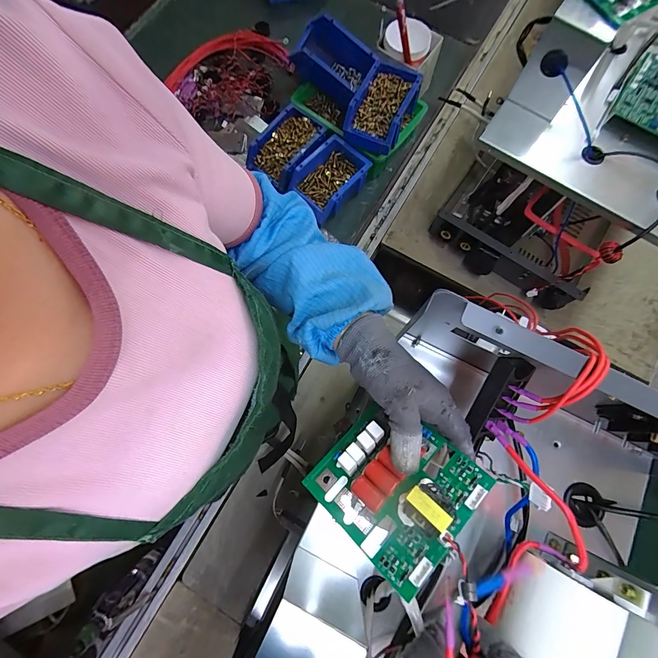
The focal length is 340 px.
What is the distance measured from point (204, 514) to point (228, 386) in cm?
48.8

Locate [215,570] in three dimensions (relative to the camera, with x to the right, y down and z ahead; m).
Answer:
(-0.196, 0.418, 0.594)

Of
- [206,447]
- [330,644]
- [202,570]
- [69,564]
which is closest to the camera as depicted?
[69,564]

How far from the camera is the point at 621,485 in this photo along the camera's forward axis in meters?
0.393

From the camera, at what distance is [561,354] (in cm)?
25.3

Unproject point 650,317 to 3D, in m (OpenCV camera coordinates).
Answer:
(0.672, -0.025, 0.717)

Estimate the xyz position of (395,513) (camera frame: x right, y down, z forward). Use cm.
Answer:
(5.6, 15.4, 28.7)

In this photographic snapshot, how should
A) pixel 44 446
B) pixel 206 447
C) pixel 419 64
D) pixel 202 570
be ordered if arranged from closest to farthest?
1. pixel 44 446
2. pixel 206 447
3. pixel 202 570
4. pixel 419 64

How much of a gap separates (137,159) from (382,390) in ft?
0.751

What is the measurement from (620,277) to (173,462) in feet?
3.033

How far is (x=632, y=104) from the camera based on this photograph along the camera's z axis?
1.554 feet

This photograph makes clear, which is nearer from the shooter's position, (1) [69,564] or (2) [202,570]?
(1) [69,564]

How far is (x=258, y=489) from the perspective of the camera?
0.627 meters

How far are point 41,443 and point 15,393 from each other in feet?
0.100

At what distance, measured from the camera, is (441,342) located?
14.74 inches

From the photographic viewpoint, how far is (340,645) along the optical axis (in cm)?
28.0

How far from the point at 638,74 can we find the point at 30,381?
76.3cm

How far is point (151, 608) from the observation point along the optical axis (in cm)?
57.8

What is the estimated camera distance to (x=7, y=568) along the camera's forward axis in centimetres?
16.9

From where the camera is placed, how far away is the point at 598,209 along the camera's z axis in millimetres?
471

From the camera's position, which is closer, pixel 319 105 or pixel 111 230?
pixel 111 230

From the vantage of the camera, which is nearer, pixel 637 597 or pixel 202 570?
pixel 637 597

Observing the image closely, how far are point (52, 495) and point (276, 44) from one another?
1.020 metres
